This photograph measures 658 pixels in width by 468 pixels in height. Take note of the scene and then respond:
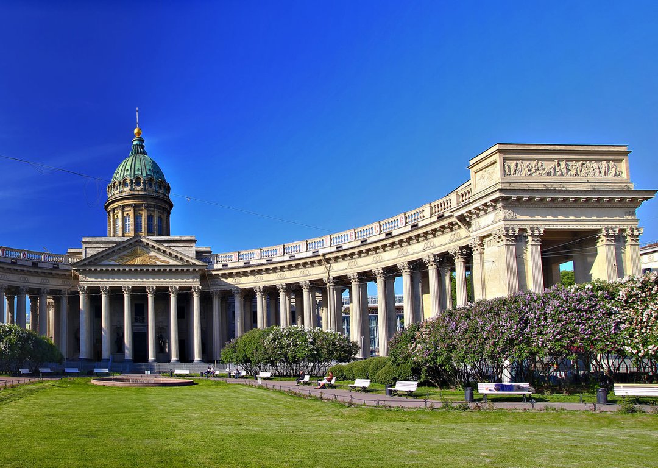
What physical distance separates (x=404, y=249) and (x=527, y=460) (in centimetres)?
3366

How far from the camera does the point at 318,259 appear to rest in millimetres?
60188

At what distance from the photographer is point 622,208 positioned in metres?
36.9

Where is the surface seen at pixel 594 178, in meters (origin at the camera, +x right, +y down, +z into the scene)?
(15.43, -3.20, 37.16)

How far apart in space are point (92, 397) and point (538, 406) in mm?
22516

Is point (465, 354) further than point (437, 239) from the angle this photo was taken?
No

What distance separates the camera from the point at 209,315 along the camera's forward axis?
74.8 meters

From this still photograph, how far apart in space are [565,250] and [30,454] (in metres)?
32.8

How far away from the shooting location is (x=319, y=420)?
24.4 m

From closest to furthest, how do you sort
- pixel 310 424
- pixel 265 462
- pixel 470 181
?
pixel 265 462 → pixel 310 424 → pixel 470 181

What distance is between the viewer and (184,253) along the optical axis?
71.9 metres

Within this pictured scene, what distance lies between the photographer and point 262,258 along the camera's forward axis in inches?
2660

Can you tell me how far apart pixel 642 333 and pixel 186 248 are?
5546 centimetres

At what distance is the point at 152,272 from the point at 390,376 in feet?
132

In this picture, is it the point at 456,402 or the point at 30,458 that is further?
the point at 456,402

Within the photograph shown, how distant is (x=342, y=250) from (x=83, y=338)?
29.2m

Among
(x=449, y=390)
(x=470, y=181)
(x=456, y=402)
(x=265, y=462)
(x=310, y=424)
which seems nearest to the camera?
(x=265, y=462)

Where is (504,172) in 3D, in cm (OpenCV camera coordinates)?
(1001, -353, 3659)

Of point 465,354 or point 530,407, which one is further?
point 465,354

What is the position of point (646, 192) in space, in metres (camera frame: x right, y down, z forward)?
(18.02, -2.37, 36.41)

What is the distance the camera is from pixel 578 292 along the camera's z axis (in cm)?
3017

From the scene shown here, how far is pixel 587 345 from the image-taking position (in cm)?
2881

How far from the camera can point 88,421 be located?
2273 centimetres
